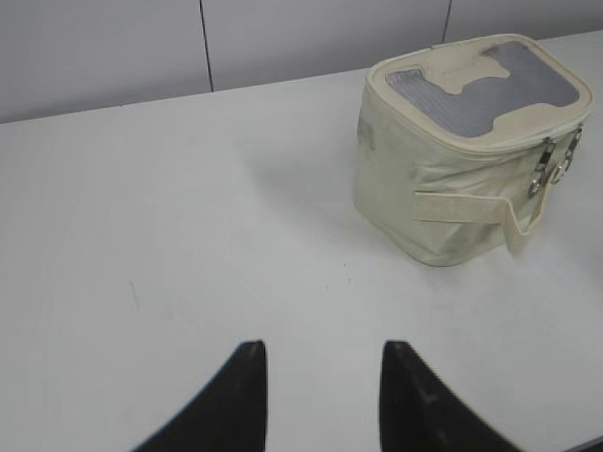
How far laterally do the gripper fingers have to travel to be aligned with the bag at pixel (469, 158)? Probably 0.112 metres to the right.
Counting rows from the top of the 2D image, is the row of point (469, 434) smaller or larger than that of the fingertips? The row number is larger for point (469, 434).
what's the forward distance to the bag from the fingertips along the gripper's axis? 0.278 metres more.
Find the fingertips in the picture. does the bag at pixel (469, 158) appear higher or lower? In the picture, the bag at pixel (469, 158) appears higher than the fingertips.
